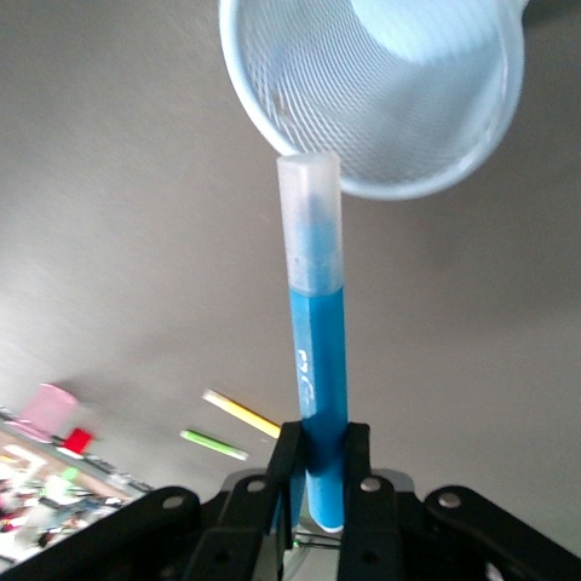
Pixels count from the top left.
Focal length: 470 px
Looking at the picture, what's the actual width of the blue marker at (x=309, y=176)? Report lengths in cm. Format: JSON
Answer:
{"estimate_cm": 1.4}
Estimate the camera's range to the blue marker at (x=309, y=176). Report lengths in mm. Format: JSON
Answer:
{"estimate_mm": 109}
